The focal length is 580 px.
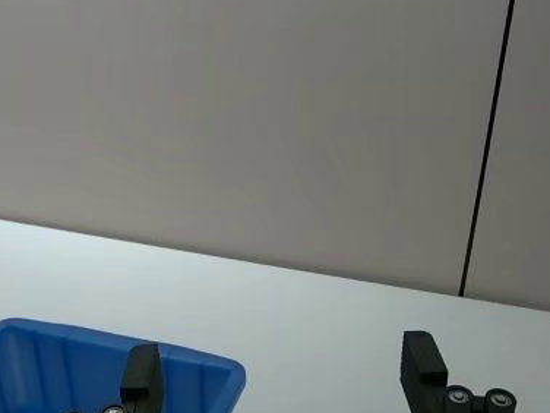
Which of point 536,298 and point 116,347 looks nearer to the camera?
point 116,347

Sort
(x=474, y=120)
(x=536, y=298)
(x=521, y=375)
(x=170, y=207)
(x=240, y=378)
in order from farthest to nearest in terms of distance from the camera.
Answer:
(x=170, y=207), (x=536, y=298), (x=474, y=120), (x=521, y=375), (x=240, y=378)

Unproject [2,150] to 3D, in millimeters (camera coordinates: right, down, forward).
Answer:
(-324, -67, 675)

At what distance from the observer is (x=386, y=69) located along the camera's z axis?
0.518 metres

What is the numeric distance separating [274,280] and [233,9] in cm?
26.6

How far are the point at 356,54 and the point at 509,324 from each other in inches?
11.10

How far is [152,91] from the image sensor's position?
59.2 cm

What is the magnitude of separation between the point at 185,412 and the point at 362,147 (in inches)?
11.68

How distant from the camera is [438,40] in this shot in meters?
0.496

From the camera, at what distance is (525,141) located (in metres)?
0.506

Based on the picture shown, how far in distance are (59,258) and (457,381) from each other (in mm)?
416

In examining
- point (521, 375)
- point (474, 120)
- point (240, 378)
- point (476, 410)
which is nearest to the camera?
point (476, 410)

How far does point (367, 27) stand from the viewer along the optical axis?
0.509 metres

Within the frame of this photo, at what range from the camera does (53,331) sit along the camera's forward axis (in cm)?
37.9

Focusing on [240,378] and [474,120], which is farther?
[474,120]

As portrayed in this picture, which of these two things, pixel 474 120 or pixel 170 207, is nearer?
pixel 474 120

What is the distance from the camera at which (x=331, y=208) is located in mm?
585

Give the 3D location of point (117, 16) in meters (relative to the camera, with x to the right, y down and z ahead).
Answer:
(-0.157, -0.190, 0.572)

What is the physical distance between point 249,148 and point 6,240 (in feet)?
0.990

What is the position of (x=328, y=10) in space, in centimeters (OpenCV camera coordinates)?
(4.7, -17.4, 51.3)

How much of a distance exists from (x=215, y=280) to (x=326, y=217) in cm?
13.0

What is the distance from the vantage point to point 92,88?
2.002 feet

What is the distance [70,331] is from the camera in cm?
37.9
